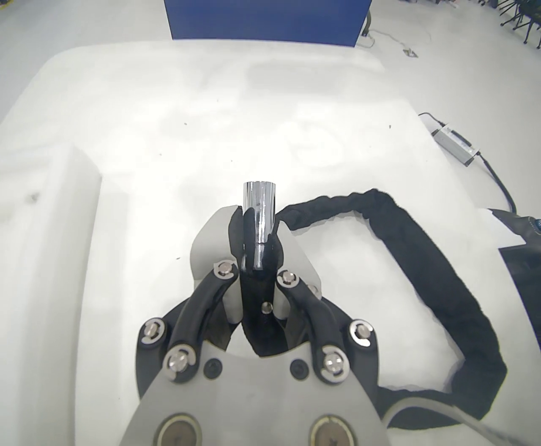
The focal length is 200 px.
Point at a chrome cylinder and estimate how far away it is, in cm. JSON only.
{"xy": [258, 202], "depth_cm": 12.2}
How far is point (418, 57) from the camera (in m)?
1.708
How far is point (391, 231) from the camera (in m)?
0.188
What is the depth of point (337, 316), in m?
0.080
